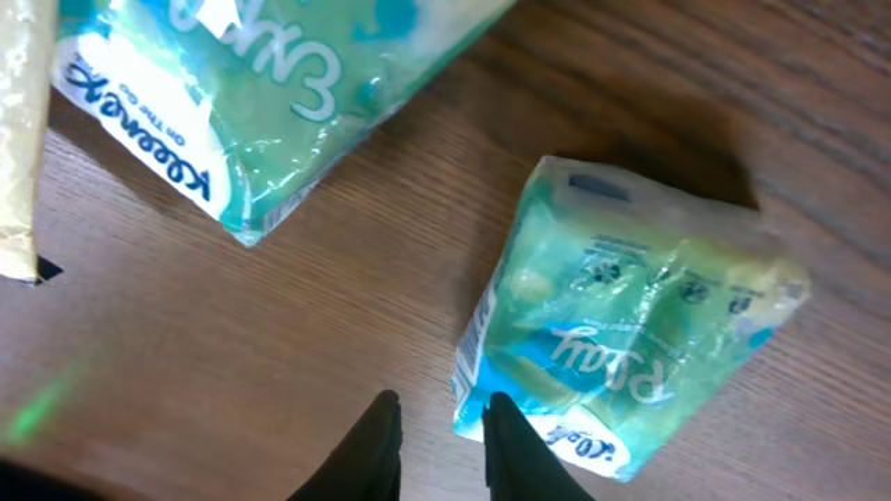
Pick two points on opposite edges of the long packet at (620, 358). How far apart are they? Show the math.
Actual size ~ 6.7 cm
Edges: (586, 467), (674, 190)
Size in the image = sqrt((674 - 586)**2 + (467 - 190)**2) = 291 px
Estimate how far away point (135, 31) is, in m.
0.07
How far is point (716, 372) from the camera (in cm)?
8.9
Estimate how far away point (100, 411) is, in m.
0.21
